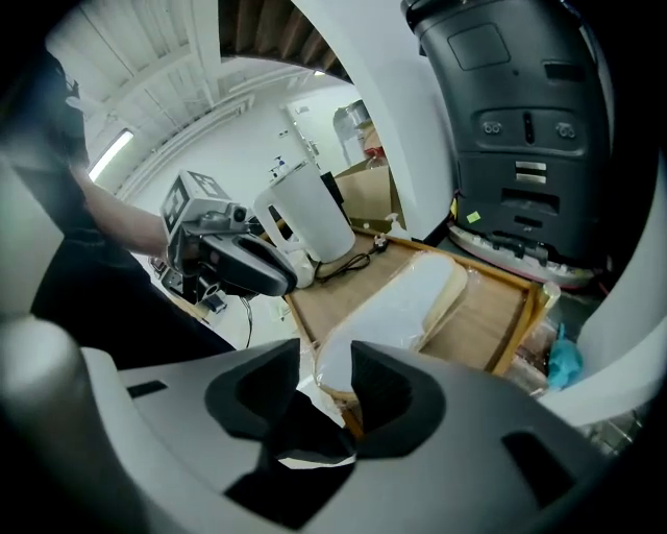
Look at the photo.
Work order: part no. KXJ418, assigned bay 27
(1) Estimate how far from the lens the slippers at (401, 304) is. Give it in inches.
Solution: approx. 8.1 inches
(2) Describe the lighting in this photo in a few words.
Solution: Bright indoor lighting, dark corners
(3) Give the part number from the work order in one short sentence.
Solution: The part number is KXJ418.
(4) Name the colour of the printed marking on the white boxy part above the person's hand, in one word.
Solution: Black
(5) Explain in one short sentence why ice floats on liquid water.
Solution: Ice floats because it is less dense than liquid water.
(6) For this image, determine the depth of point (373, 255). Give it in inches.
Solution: approx. 14.5 inches
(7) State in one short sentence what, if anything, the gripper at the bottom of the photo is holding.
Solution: It doesn't appear to be holding anything, as its jaws are open.
